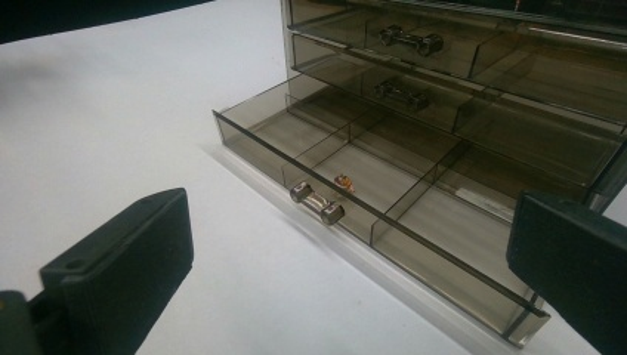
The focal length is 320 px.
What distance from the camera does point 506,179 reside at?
206 mm

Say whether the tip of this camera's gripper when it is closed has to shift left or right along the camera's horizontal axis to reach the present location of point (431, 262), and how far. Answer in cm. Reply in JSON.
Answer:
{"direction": "right", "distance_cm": 4.4}

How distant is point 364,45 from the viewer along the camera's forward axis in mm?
208

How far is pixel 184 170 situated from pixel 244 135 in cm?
5.6

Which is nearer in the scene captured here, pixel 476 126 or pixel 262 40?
pixel 476 126

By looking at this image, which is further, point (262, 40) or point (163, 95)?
point (262, 40)

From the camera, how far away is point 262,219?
7.70 inches

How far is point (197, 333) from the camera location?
0.144 metres

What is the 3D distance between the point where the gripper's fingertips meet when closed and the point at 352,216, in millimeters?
61

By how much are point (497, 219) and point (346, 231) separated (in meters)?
0.087

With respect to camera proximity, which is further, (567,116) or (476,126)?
(476,126)

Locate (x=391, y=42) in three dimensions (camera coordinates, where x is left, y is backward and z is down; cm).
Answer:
(-4.7, -19.2, -8.1)

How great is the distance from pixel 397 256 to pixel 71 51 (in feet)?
1.736

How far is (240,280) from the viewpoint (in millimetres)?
164

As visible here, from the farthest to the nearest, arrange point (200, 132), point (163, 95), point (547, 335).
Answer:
point (163, 95) > point (200, 132) > point (547, 335)

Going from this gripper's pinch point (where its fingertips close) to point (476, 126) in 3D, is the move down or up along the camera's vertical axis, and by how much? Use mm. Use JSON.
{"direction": "up", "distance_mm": 35}

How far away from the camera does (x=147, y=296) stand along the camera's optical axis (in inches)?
2.62

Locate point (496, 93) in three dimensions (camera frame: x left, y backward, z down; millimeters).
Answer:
(-94, -164, -43)

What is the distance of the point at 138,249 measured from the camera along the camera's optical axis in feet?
0.209

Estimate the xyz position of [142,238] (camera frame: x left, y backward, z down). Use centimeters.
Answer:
(3.5, -6.5, 1.3)

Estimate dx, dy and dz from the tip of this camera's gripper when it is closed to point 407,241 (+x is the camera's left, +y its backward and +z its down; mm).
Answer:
(-35, -38, 24)

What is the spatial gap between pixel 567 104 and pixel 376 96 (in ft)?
0.336

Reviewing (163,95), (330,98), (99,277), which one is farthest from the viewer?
(163,95)

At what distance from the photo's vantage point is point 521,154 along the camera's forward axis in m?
0.167

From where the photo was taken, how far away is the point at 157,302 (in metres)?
0.070

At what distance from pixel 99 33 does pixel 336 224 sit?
0.551 metres

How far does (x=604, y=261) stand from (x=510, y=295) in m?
0.067
